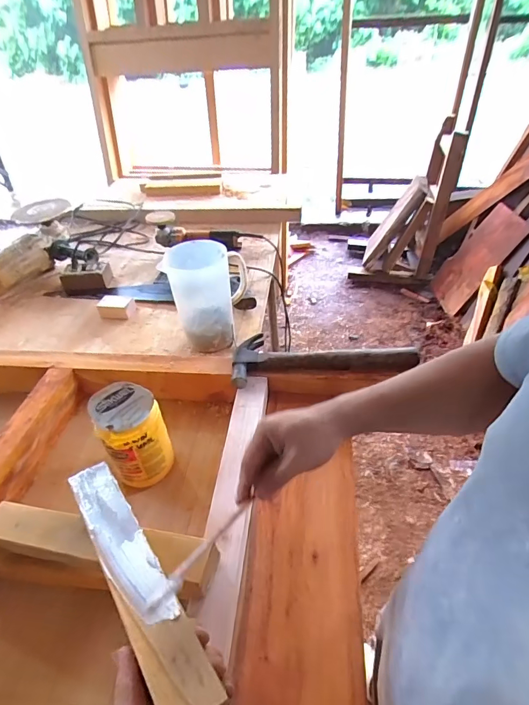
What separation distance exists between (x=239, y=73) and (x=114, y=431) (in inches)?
80.69

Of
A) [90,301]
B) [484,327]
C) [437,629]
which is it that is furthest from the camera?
[484,327]

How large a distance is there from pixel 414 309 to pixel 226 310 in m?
1.706

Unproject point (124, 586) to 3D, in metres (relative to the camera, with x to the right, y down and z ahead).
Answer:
(-0.140, 0.235, 0.408)

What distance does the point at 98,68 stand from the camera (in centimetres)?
206.5

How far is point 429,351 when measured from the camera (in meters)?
2.070

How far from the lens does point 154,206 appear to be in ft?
5.160

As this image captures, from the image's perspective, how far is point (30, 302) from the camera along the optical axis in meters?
1.060

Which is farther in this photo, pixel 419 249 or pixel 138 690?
pixel 419 249

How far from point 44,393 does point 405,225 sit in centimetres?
232.4

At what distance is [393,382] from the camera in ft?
1.520

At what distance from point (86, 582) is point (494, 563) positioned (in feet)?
1.721

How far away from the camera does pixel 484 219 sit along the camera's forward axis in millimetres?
2231

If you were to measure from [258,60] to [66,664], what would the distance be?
244.6 centimetres

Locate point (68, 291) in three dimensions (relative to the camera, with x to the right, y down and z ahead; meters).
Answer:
(-0.531, -0.165, 1.097)

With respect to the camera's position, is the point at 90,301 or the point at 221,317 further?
the point at 90,301

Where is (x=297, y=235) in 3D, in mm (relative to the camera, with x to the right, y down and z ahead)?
(229, -827, 2859)

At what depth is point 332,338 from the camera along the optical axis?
87.22 inches

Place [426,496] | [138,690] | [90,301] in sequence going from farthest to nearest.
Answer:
[426,496] → [90,301] → [138,690]

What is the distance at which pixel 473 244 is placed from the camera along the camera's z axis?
2240mm

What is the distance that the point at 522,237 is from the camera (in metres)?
2.023

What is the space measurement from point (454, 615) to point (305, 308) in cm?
222.5

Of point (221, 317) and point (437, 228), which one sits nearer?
point (221, 317)
